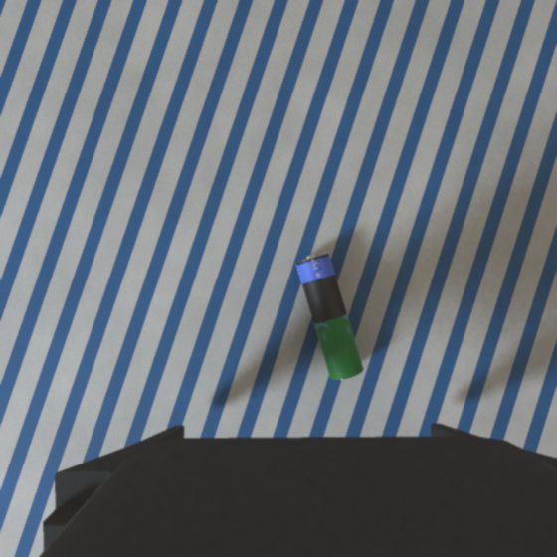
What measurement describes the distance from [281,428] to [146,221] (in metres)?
0.11

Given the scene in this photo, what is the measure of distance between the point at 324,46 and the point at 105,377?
0.17 metres

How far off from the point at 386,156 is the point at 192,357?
0.12 meters

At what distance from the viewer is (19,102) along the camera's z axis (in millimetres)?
152

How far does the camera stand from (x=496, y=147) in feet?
0.50

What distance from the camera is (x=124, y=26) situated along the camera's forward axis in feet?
0.50

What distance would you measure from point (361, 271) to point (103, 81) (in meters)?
0.14

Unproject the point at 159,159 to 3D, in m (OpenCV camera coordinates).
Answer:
(-0.052, -0.052, 0.151)

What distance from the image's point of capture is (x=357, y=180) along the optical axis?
0.15m

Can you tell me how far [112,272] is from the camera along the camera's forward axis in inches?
5.91

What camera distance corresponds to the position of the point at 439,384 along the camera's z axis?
0.489ft

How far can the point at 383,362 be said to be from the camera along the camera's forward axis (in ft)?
0.49

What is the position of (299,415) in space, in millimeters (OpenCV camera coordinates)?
(9, 59, 149)

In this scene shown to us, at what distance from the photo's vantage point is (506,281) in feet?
0.49
